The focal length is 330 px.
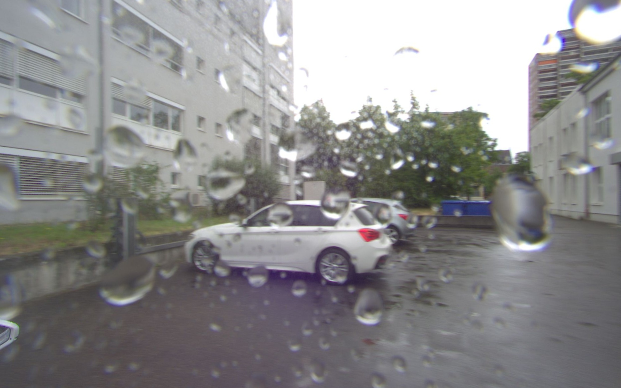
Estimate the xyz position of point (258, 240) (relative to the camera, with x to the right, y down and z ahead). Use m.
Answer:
(-0.98, 0.84, 6.12)

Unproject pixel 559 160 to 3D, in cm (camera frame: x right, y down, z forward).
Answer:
(2069, -268, 2735)

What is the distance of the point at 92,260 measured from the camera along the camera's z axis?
5.65 m

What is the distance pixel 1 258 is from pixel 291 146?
1067 inches

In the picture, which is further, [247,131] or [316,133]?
[316,133]

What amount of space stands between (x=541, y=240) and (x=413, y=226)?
4.92 meters

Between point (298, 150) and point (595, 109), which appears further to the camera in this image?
point (298, 150)

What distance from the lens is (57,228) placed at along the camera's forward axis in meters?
7.83

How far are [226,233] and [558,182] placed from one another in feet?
101

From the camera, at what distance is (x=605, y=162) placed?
64.3ft

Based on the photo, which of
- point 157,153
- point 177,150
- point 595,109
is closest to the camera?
point 157,153

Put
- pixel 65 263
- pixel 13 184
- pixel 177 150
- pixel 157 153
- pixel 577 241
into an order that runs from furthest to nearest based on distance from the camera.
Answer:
pixel 177 150
pixel 157 153
pixel 577 241
pixel 13 184
pixel 65 263

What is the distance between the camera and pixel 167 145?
1537 centimetres

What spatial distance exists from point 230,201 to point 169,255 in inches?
219

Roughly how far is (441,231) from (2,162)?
15362mm

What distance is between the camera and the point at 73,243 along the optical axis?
18.8 ft

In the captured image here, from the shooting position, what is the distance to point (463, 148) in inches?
932

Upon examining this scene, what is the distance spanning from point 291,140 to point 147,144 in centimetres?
1771

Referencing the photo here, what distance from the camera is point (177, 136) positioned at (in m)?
16.0

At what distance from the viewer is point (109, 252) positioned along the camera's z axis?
5.96 meters

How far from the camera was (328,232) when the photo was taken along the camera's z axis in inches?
225

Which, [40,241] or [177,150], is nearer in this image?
[40,241]

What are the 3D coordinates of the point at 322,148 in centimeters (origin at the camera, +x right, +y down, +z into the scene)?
(146, -533, 3956)
